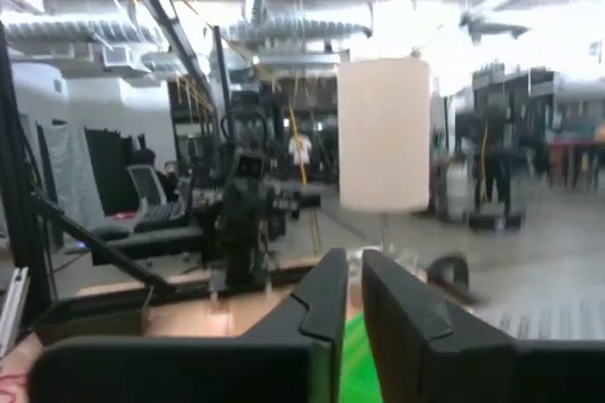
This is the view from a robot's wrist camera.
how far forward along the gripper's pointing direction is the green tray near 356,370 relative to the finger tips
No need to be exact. 26 cm
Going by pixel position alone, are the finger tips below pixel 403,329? no
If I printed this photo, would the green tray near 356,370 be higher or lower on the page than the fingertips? lower
